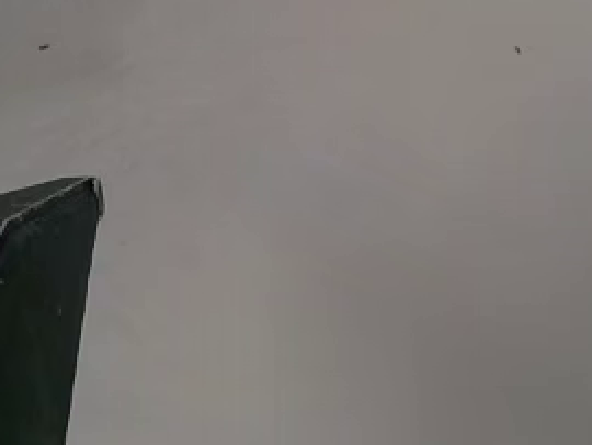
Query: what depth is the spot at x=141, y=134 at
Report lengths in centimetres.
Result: 22.1
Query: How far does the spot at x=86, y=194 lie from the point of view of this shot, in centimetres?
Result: 9.9
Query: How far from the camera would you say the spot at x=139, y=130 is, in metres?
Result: 0.221
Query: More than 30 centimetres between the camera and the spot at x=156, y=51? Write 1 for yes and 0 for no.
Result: 0
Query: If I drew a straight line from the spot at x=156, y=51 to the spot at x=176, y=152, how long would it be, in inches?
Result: 1.1
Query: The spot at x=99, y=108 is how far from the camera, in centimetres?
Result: 22.1
